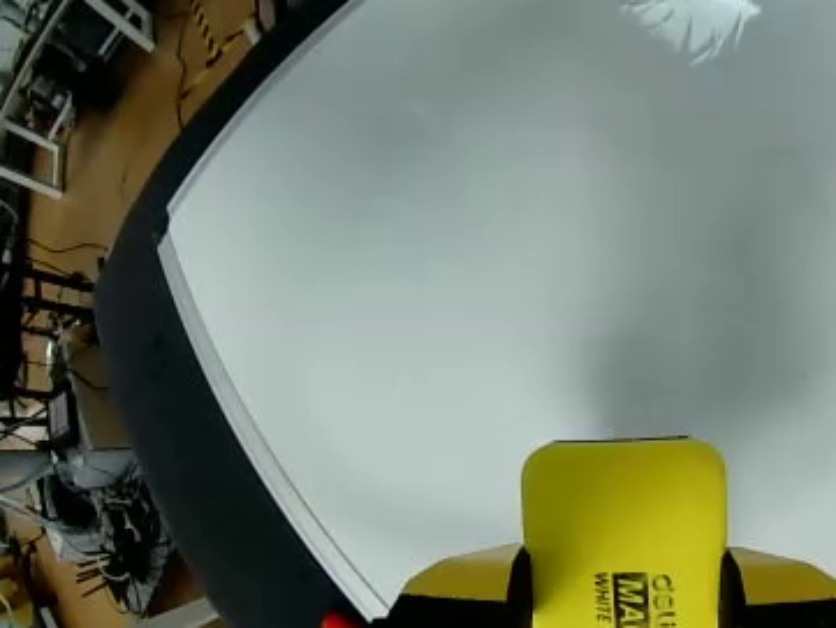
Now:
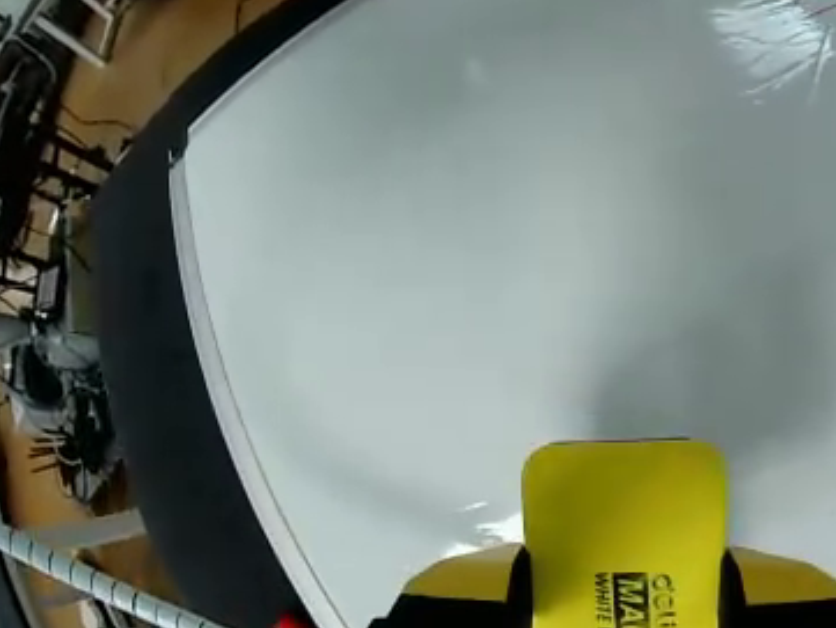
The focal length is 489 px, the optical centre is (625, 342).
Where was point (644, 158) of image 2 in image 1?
[583, 142]
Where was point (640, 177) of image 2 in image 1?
[582, 160]
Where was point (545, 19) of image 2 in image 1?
[468, 43]
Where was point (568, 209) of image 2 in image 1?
[524, 204]
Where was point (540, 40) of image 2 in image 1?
[468, 63]
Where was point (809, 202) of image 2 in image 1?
[744, 144]
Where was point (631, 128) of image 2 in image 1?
[565, 119]
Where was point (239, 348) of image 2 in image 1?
[256, 405]
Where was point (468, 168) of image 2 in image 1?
[428, 190]
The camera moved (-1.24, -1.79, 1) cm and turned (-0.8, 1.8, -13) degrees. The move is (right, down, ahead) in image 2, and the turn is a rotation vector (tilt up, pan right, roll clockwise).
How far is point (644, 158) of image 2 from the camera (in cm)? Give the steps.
In image 1: (583, 142)
Lens distortion: too large to triangulate
Depth by eye ≈ 19.2 cm
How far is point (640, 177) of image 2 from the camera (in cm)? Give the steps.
In image 1: (582, 160)
Lens distortion: too large to triangulate
Depth by eye ≈ 19.1 cm
